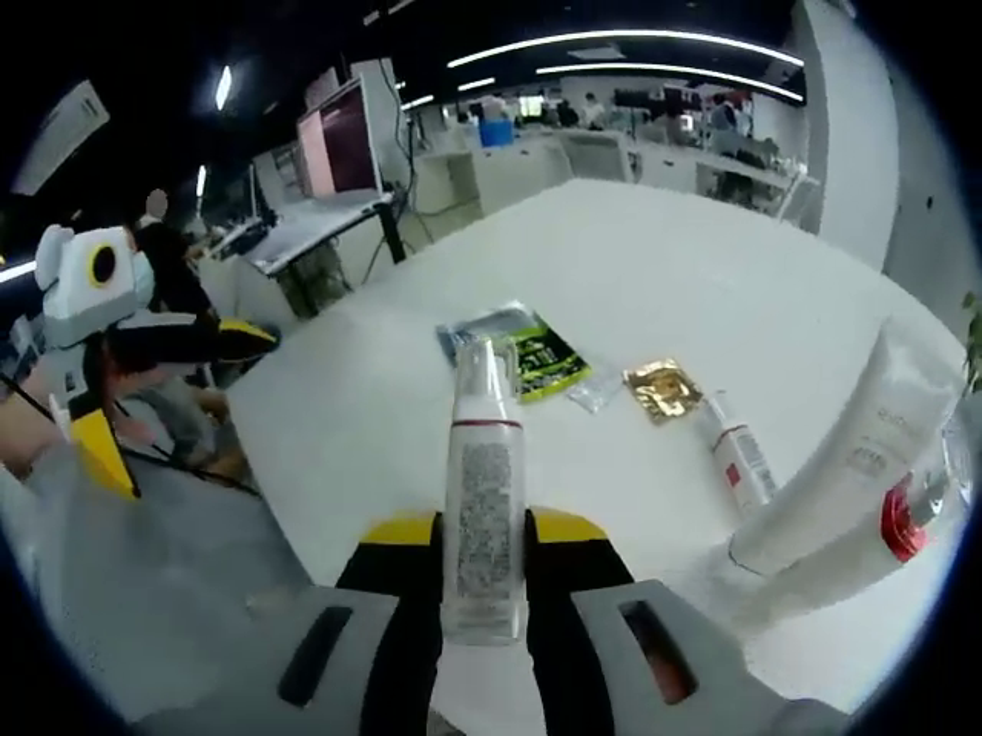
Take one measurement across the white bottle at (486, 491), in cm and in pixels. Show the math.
True span ≈ 2.6 cm
Edge pixels: (447, 490), (524, 492)
Apparent span = √((524 − 447)² + (492 − 490)²) = 77 px
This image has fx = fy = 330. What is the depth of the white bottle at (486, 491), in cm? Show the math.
Depth = focal length × true span / apparent span = 330 × 2.6 / 77 = 11.1 cm
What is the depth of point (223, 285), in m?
1.279
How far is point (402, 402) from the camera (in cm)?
31.4
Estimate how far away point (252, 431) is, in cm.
32.1
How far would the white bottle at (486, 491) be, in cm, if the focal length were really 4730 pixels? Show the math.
Depth = focal length × true span / apparent span = 4730 × 2.6 / 77 = 159.7 cm
